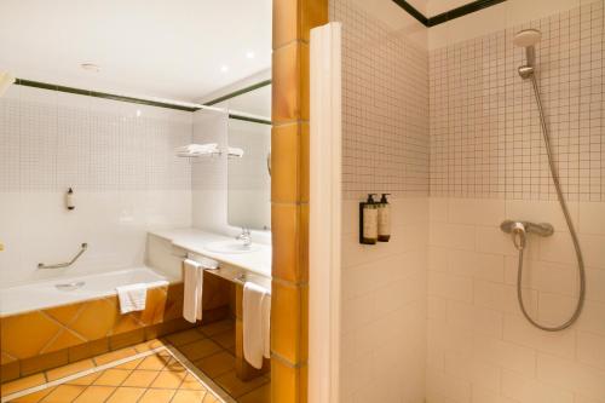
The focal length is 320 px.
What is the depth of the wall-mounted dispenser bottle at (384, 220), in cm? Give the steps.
Opposite edges: (384, 193), (384, 242)
True span ≈ 20.4 cm
Span in pixels = 242 - 193 = 49 px
Depth = focal length · true span / span in pixels = 320 · 20.4 / 49 = 133.2 cm
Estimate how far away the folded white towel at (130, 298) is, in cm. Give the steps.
Opposite edges: (116, 290), (147, 290)
True span ≈ 24.0 cm
Span in pixels = 147 - 116 = 31 px
Depth = focal length · true span / span in pixels = 320 · 24.0 / 31 = 247.7 cm
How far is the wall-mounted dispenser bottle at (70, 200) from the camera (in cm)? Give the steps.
Opposite edges: (68, 187), (70, 210)
True span ≈ 21.5 cm
Span in pixels = √((70 - 68)² + (210 - 187)²) = 23 px
Depth = focal length · true span / span in pixels = 320 · 21.5 / 23 = 299.1 cm
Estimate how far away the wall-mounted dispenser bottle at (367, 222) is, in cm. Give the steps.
Opposite edges: (368, 194), (368, 244)
True span ≈ 20.3 cm
Span in pixels = 244 - 194 = 50 px
Depth = focal length · true span / span in pixels = 320 · 20.3 / 50 = 129.9 cm
